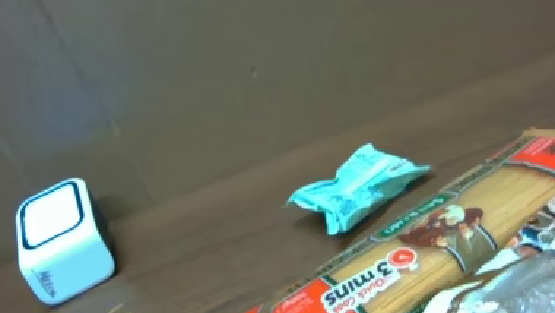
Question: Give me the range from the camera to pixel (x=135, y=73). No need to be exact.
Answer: Somewhere near 59 cm.

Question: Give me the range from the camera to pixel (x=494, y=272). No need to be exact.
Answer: Somewhere near 30 cm.

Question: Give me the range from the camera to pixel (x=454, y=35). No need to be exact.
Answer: Somewhere near 61 cm.

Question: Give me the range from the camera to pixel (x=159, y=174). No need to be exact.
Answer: Somewhere near 64 cm.

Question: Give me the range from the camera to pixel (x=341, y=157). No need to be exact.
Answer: Somewhere near 57 cm.

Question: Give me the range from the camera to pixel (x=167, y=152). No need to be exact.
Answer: Somewhere near 63 cm.

